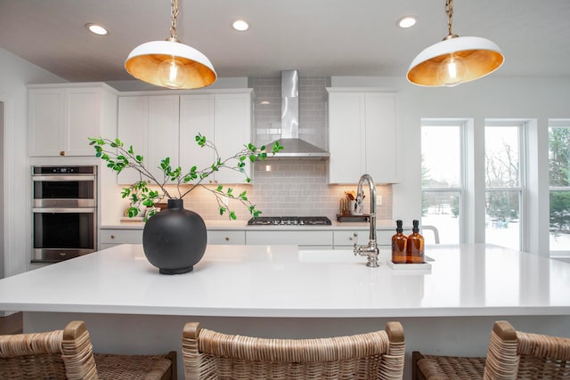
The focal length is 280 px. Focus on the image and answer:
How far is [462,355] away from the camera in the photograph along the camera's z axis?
1.14 metres

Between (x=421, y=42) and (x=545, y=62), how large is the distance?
5.43 feet

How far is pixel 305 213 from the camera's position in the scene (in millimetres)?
3564

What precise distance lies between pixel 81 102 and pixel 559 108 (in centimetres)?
569

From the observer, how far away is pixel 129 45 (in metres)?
2.77

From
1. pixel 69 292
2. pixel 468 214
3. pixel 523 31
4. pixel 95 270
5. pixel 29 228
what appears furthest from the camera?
pixel 468 214

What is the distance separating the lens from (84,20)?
7.79 feet

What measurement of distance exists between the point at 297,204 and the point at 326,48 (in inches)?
70.7

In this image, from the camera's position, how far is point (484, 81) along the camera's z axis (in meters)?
3.49

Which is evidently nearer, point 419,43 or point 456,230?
point 419,43

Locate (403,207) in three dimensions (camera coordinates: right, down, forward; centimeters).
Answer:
(148, 22, 351)

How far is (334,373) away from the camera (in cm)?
62

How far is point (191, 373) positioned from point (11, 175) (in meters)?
3.51

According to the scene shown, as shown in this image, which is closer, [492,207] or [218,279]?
[218,279]

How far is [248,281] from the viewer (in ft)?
3.78

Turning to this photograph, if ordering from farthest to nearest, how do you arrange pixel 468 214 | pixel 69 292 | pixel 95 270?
pixel 468 214
pixel 95 270
pixel 69 292

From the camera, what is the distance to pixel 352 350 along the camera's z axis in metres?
0.60

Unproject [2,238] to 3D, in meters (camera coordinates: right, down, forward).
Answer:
(-2.86, 0.49, 2.84)

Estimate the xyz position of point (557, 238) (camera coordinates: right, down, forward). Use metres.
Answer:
(3.54, 0.63, 3.64)

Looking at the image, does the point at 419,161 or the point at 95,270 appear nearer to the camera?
the point at 95,270

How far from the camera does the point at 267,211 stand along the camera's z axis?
3.58 meters

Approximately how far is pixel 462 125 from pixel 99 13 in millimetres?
4114

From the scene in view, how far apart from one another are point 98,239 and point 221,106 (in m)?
1.99
